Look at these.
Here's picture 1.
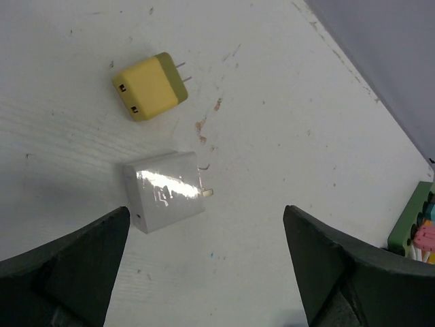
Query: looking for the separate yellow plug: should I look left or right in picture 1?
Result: left
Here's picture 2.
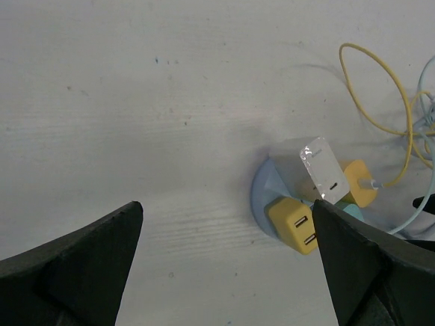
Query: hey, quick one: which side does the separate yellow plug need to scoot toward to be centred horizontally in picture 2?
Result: left
